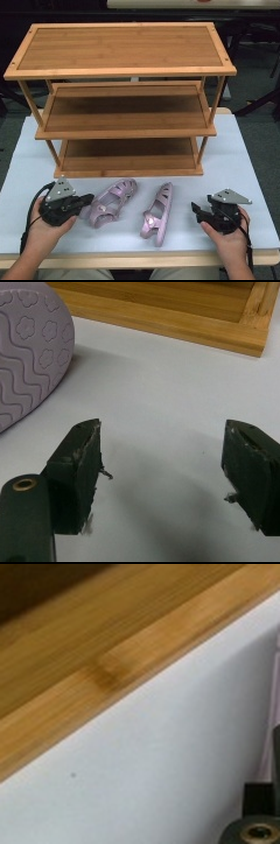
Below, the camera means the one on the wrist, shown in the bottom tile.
**Question:** quick q: the spot at pixel (183, 714) under 90 millimetres from the cam?
**Answer:** no

**Question:** quick q: the spot at pixel (76, 611) under 380 millimetres from the cam?
**Answer:** yes

**Question:** quick q: the spot at pixel (43, 767) under 300 millimetres from the cam?
**Answer:** yes

**Question:** quick q: the spot at pixel (52, 780) under 500 millimetres from the cam?
**Answer:** yes

